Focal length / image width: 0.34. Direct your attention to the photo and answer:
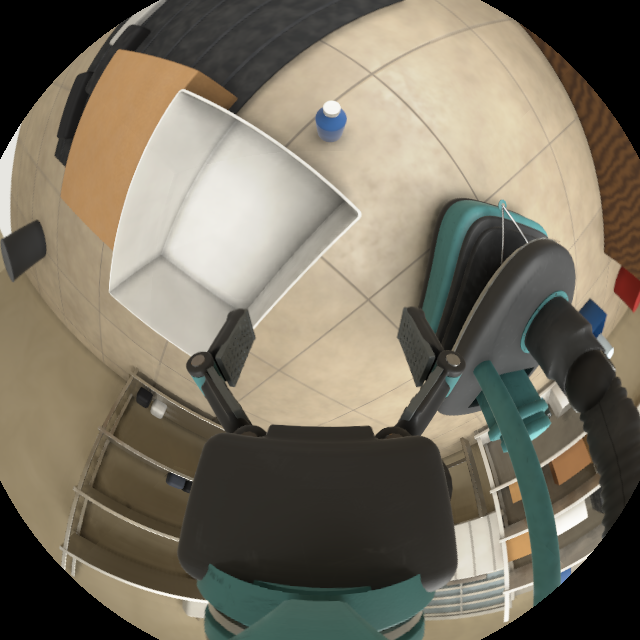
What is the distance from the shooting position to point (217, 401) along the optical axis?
0.081 meters

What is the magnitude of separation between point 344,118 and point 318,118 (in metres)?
0.048

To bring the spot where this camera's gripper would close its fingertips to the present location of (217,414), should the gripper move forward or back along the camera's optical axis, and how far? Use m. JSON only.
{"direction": "back", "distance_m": 0.057}

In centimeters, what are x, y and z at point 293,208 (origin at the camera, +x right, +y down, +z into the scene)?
(-6.9, -28.9, 50.5)

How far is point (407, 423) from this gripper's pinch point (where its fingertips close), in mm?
81

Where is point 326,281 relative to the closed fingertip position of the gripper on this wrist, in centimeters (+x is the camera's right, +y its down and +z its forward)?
(1.6, -11.7, 50.1)

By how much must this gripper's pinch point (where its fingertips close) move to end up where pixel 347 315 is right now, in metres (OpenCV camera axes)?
(0.087, -0.016, 0.573)

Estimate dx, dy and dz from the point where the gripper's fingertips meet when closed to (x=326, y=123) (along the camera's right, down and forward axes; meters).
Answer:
(0.008, -0.353, 0.137)

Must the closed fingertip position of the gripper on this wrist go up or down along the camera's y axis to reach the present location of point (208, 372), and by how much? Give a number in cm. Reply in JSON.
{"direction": "down", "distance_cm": 2.3}

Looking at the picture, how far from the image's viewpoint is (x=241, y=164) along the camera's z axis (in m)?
0.428

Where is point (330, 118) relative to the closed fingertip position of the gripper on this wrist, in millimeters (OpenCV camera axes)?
(15, -349, 120)

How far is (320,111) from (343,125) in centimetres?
5.2

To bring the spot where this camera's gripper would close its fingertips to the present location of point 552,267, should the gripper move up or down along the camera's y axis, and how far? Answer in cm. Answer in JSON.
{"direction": "up", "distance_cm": 10.0}

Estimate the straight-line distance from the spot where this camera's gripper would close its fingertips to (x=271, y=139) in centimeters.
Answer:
27.1

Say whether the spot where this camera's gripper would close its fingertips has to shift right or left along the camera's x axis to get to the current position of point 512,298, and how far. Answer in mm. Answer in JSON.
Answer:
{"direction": "right", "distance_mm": 336}

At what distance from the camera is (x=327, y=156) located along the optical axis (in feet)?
1.392

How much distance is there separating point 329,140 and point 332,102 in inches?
6.88

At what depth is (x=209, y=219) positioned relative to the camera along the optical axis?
515mm

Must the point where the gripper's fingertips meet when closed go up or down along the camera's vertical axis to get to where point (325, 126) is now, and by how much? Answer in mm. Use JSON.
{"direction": "up", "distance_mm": 355}

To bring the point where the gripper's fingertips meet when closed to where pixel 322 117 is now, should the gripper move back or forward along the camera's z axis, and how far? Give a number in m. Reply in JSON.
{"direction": "forward", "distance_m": 0.126}
